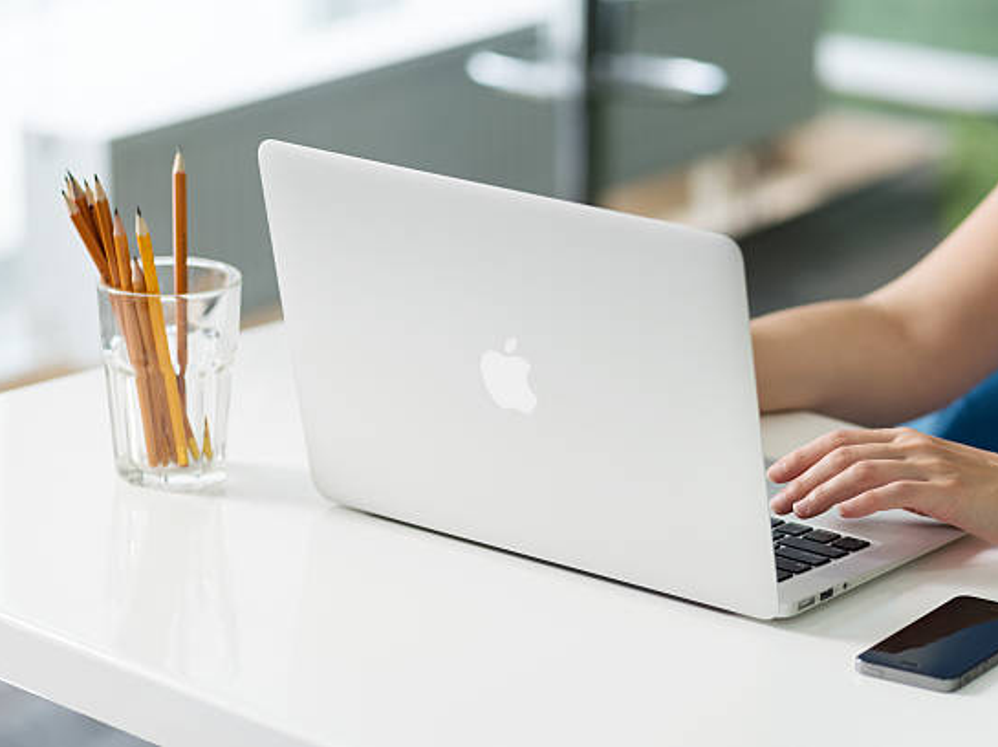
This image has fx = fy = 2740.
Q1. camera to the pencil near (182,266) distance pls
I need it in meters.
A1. The pencil near (182,266) lies at roughly 1.624 meters from the camera.

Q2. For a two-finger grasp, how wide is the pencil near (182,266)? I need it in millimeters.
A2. Measured across, the pencil near (182,266) comes to 8 millimeters.

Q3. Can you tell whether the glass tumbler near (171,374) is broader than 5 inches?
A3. No

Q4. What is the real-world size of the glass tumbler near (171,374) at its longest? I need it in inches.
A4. Tip to tip, the glass tumbler near (171,374) measures about 5.3 inches.

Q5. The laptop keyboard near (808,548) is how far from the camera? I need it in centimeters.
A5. The estimated depth of the laptop keyboard near (808,548) from the camera is 153.2 centimeters.

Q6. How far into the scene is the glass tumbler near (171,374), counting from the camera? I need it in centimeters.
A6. The estimated depth of the glass tumbler near (171,374) from the camera is 161.4 centimeters.

